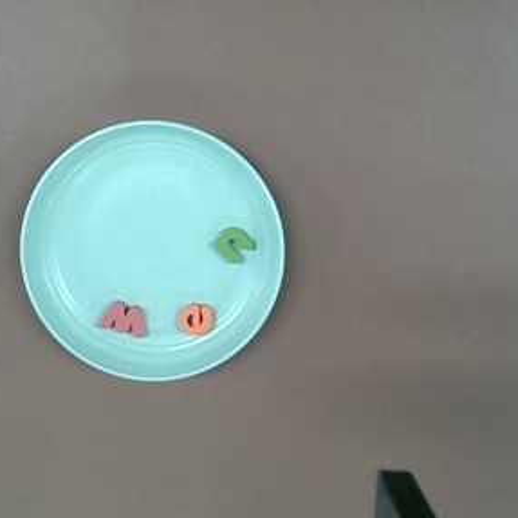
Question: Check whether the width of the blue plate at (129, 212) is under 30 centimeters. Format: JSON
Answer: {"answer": true}

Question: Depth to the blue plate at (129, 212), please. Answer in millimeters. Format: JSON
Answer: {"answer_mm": 538}

